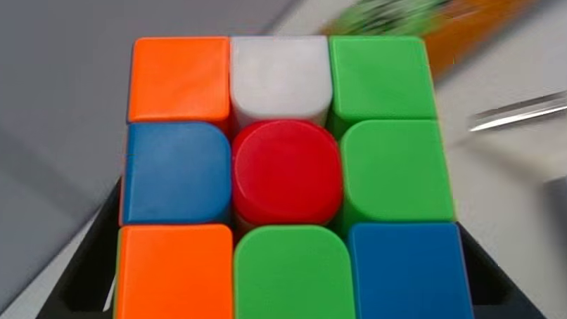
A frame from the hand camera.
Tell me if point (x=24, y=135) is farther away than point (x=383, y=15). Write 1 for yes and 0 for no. 0
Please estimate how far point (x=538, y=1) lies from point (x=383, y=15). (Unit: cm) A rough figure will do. 13 centimetres
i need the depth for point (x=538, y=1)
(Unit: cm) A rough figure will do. 36 centimetres
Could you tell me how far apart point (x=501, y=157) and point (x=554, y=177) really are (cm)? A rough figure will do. 3 centimetres
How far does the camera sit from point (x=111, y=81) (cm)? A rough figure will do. 30 centimetres
